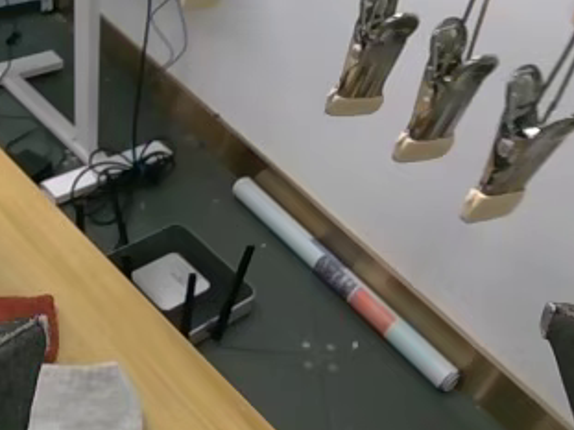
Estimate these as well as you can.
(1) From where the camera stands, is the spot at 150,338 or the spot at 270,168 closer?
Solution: the spot at 150,338
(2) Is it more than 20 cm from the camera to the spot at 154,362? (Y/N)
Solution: Y
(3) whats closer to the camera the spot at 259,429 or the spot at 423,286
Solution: the spot at 259,429
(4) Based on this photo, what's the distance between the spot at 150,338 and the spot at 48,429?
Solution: about 8.9 cm
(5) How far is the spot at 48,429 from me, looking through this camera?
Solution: about 33.5 cm
